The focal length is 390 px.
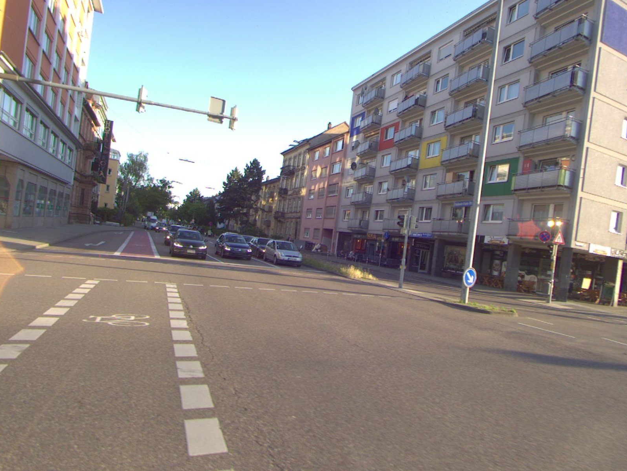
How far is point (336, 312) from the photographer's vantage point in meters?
8.74

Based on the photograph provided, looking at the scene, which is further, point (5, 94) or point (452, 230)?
point (452, 230)

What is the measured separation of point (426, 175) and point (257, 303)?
95.6 feet

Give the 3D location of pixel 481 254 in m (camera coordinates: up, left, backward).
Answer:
(-1.47, -13.81, -31.27)

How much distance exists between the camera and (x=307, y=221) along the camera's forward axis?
59360 mm

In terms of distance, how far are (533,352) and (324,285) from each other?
852 cm

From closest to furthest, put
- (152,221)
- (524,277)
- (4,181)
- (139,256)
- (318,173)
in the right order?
(139,256), (4,181), (524,277), (318,173), (152,221)

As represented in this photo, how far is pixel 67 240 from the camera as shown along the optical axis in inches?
954

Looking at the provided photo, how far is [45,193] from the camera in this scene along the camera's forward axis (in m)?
32.2

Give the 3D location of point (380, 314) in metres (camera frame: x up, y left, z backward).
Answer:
(-1.83, -1.63, -9.26)

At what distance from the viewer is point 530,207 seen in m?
25.1

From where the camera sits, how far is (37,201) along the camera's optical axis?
2942 cm

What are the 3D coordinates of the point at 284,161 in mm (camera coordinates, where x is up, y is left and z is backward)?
(13351, 5471, -73712)

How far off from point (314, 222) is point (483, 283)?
31.2 m

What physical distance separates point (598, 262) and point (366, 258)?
66.0 ft

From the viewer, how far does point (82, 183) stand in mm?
46886

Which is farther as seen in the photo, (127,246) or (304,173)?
(304,173)

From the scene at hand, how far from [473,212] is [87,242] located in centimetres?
2691

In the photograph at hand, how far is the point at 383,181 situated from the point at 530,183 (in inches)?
718

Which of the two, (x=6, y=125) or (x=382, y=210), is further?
(x=382, y=210)

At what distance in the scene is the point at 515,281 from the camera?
25.6 metres

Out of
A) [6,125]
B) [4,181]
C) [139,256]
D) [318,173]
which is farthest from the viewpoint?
[318,173]

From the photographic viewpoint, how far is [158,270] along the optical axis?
45.0 ft
